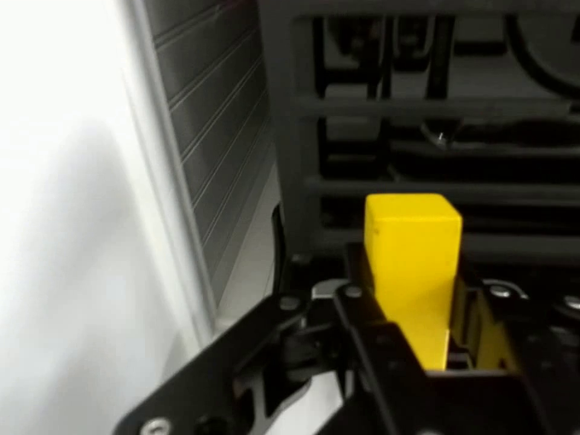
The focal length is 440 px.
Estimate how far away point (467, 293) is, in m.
0.14
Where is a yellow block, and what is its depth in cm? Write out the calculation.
Position in the image: (411, 221)
Opposite edges: (373, 278), (453, 282)
Apparent size = sqrt((453 - 373)**2 + (282 - 278)**2) = 80 px
Real size ~ 2.6 cm
Depth = focal length * real size / apparent size = 440 * 2.6 / 80 = 14.3 cm
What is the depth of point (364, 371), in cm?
8.9
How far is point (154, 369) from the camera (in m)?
0.34
